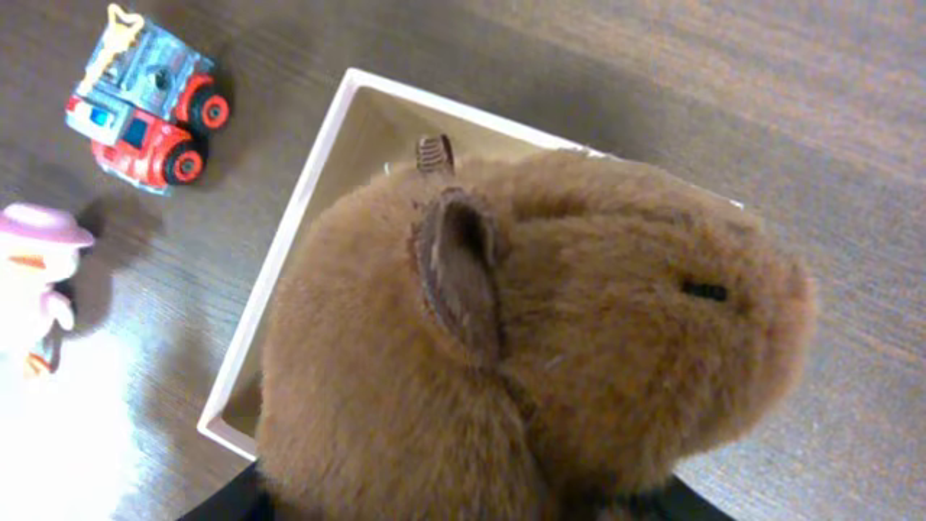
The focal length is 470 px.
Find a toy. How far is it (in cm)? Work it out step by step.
Pixel: (146, 103)
Endpoints: (115, 174), (179, 39)
Apparent span = sqrt((179 - 115)**2 + (174 - 39)**2) = 149 px
Physical span ~ 9.9 cm
Distance from the camera = focal length * physical span / apparent span = 470 * 9.9 / 149 = 31.2 cm
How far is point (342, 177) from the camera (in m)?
0.244
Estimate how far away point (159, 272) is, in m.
0.345
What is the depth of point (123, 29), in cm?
27.8
